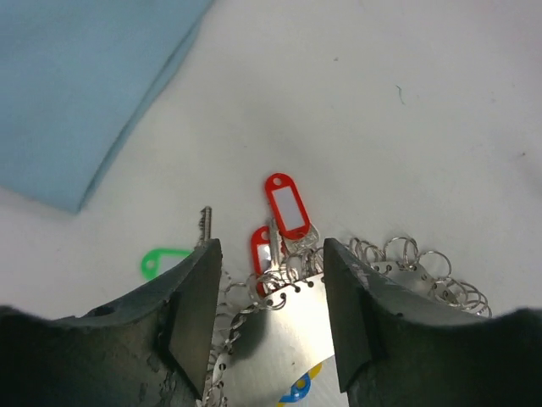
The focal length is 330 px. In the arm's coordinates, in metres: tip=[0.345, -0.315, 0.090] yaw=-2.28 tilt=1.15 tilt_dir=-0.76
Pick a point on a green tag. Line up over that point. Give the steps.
Green tag: at (162, 260)
Where the gripper would land: (259, 260)
Offset right in the picture ~ -0.063 m
Offset up in the picture ~ 0.000 m
Picture right, in the arm's axes = (cos(yaw), sin(yaw)) = (cos(-2.28), sin(-2.28)) = (-0.651, -0.759)
Picture up, in the arm's axes = (-sin(yaw), cos(yaw)) = (0.759, -0.651)
Move = offset right * picture right + offset up * picture up = -0.063 * (-0.651, -0.759) + 0.000 * (0.759, -0.651) = (0.041, 0.048) m
New position = tip + move = (0.345, -0.315) + (0.041, 0.048) = (0.386, -0.267) m
Length of the move = sqrt(0.041**2 + 0.048**2) = 0.063 m
Lined up already (within 0.02 m)? 0.063 >= 0.02, so no
